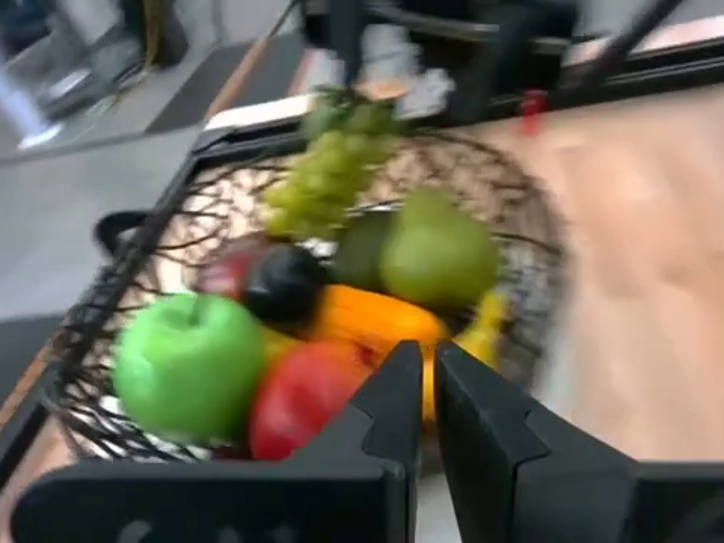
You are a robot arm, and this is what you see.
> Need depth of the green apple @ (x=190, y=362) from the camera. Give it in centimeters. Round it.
24 cm.
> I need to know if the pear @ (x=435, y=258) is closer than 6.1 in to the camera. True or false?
False.
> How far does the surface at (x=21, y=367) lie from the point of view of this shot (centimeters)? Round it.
179 cm.
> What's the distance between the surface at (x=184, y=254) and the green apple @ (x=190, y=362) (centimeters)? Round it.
30 cm.
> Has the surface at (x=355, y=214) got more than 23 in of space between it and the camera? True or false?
False.
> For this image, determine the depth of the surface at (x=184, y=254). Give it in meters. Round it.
0.52 m.
